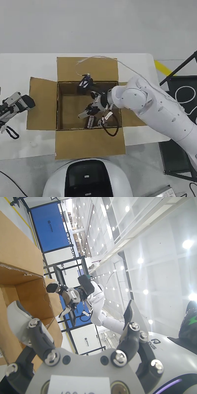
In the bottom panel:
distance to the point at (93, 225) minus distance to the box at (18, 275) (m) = 4.9
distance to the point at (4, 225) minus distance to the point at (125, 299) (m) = -5.7
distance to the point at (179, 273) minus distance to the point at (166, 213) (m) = 0.5
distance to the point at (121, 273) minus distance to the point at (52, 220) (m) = 2.9
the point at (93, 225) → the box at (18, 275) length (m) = 6.3
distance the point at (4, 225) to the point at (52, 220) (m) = 3.6
